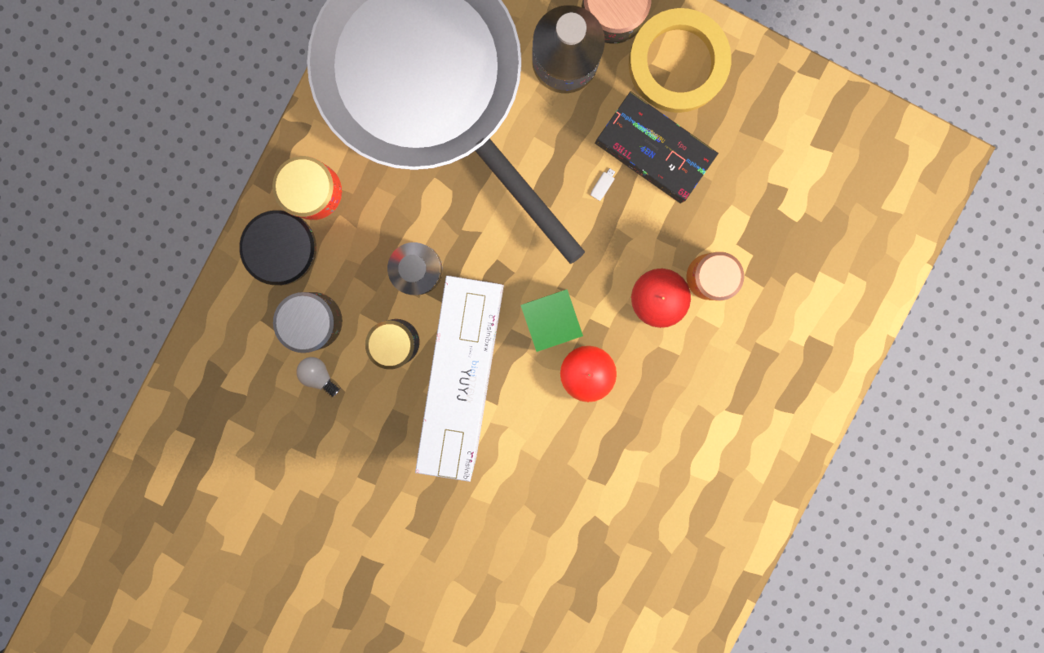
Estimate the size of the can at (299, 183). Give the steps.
Physical span ≈ 7.9 cm
Edge pixels: (276, 172), (338, 203)
Span in pixels = √((338 − 276)² + (203 − 172)²) = 69 px
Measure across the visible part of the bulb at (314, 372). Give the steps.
Physical span ≈ 5.2 cm
Edge pixels: (299, 365), (339, 385)
Span in pixels = √((339 − 299)² + (385 − 365)²) = 45 px
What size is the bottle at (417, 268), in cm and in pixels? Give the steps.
Physical span ≈ 6.0 cm
Edge pixels: (387, 268), (442, 268)
Span in pixels = 442 − 387 = 55 px
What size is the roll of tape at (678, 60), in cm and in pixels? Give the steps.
Physical span ≈ 11.7 cm
Edge pixels: (642, 97), (716, 23)
Span in pixels = √((716 − 642)² + (97 − 23)²) = 105 px
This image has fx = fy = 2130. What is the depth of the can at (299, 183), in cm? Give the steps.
Depth = focal length × physical span / span in pixels = 2130 × 7.9 / 69 = 243.9 cm
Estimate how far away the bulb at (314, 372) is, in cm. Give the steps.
Depth = focal length × physical span / span in pixels = 2130 × 5.2 / 45 = 246.1 cm
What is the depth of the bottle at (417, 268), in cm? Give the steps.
Depth = focal length × physical span / span in pixels = 2130 × 6.0 / 55 = 232.4 cm
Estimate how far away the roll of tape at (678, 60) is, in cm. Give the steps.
Depth = focal length × physical span / span in pixels = 2130 × 11.7 / 105 = 237.3 cm
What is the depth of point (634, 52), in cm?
238.2
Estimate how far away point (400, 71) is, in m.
2.43
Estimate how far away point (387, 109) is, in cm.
242.7
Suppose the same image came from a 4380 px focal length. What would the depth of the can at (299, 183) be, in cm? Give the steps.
Depth = focal length × physical span / span in pixels = 4380 × 7.9 / 69 = 501.5 cm
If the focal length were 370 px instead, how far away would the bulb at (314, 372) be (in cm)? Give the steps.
Depth = focal length × physical span / span in pixels = 370 × 5.2 / 45 = 42.8 cm
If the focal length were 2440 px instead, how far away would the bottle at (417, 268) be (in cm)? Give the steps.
Depth = focal length × physical span / span in pixels = 2440 × 6.0 / 55 = 266.2 cm
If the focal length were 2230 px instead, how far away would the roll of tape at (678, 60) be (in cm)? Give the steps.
Depth = focal length × physical span / span in pixels = 2230 × 11.7 / 105 = 248.5 cm
